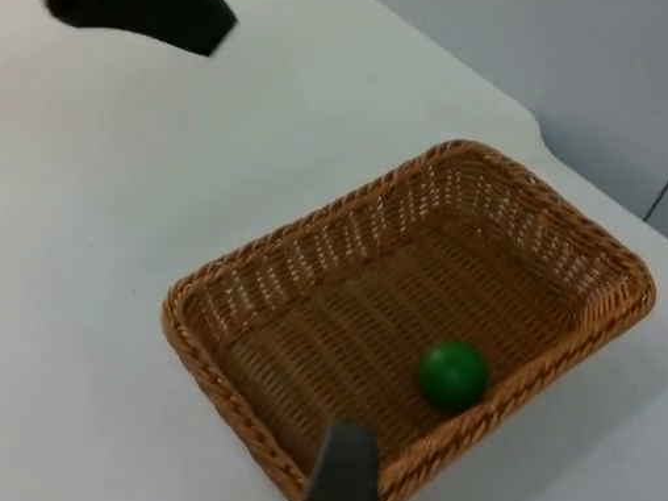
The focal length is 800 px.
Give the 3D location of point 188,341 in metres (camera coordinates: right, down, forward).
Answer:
(-0.090, 0.056, 0.494)

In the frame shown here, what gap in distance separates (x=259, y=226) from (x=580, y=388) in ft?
0.88

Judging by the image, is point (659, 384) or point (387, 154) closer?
point (659, 384)

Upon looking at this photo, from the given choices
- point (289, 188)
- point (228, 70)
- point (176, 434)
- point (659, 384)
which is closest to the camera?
point (176, 434)

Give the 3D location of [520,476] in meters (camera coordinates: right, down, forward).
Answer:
(0.122, 0.149, 0.531)

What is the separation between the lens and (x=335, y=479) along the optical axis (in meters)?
0.10

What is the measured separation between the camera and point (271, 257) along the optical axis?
549mm

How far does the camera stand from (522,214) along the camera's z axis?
24.43 inches

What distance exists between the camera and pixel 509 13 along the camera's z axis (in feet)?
2.38

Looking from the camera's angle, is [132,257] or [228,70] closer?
[132,257]

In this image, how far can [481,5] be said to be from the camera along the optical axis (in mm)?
745

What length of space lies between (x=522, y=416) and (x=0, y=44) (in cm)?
55.4

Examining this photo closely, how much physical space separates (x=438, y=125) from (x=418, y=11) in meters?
0.14

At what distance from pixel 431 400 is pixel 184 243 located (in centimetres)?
22.5

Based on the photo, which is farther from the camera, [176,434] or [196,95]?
[196,95]

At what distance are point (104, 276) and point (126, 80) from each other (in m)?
0.22

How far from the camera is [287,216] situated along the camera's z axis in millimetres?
644

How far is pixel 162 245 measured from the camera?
610 mm

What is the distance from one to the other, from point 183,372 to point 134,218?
14.3 cm

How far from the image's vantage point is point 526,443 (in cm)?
54.6

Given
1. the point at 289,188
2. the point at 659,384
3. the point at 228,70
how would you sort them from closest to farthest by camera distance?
the point at 659,384
the point at 289,188
the point at 228,70

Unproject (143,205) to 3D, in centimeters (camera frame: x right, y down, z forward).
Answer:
(-15.1, -3.6, 63.2)

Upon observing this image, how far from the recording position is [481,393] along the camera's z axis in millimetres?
519
